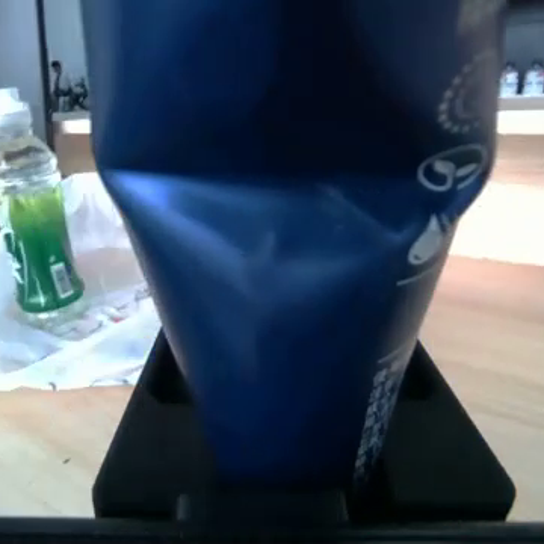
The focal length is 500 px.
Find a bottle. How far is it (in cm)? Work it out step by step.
Position in the image: (20, 166)
Endpoints: (1, 89), (60, 325)
Size in the image = sqrt((60 - 1)^2 + (325 - 89)^2) = 243 px
Physical size ≈ 24.5 cm
Distance = focal length * physical size / size in the image = 500 * 24.5 / 243 = 50.4 cm
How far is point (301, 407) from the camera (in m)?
0.060
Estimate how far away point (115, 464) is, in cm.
7.3
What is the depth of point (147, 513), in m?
0.067
